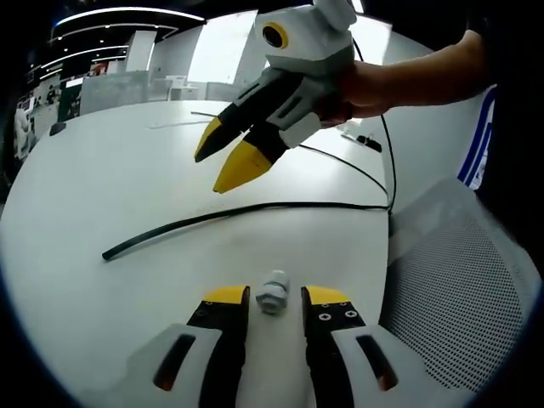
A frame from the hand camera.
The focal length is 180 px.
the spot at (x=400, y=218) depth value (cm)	30.1
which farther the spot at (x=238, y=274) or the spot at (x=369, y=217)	spot at (x=369, y=217)
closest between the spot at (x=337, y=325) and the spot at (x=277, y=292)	spot at (x=337, y=325)
